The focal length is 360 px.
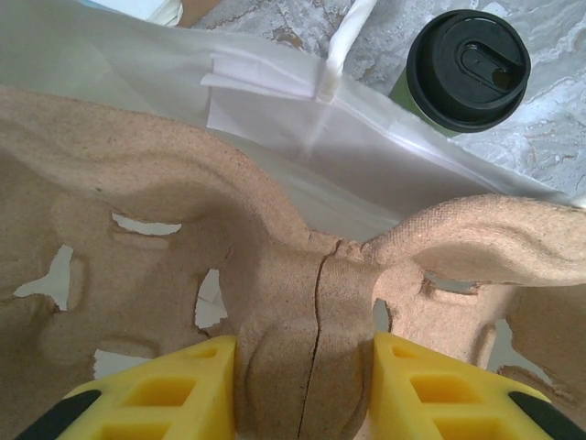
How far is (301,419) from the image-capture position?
7.9cm

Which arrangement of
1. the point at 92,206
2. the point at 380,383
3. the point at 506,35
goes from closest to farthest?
the point at 380,383 → the point at 92,206 → the point at 506,35

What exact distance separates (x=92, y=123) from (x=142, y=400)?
2.12 inches

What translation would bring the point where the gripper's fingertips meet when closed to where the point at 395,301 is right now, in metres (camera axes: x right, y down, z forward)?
(0.026, -0.013, 0.007)

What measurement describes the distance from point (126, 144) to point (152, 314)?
54mm

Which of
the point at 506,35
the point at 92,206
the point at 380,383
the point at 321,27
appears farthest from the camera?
the point at 321,27

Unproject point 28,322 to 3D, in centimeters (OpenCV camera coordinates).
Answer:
(-7.4, 2.8, 9.8)

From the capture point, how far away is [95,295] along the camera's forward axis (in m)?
0.102

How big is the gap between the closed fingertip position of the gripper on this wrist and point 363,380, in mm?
18

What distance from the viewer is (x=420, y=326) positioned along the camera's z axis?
0.345ft

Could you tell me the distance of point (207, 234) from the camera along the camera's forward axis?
9.9 cm

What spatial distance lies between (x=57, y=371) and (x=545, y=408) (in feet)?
0.386

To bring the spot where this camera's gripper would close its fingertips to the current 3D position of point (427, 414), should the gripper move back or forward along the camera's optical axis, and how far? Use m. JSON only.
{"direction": "back", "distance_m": 0.037}

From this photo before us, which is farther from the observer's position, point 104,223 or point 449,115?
point 449,115

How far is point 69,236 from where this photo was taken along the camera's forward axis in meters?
0.096

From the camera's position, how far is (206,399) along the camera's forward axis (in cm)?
6.1

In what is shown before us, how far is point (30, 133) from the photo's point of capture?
0.070m

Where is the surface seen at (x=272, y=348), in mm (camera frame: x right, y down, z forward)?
(-5, 28, 79)

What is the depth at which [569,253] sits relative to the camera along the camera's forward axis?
0.271 feet

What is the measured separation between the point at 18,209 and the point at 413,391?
97 millimetres

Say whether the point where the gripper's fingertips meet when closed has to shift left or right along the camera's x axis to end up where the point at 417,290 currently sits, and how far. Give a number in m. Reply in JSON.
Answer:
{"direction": "right", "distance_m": 0.033}

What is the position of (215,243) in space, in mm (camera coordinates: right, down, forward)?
(-23, 6, 100)

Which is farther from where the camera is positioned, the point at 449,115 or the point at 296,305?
the point at 449,115

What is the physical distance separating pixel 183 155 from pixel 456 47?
243mm

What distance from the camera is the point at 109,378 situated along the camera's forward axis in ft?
0.222

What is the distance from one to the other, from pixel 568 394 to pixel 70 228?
156 millimetres
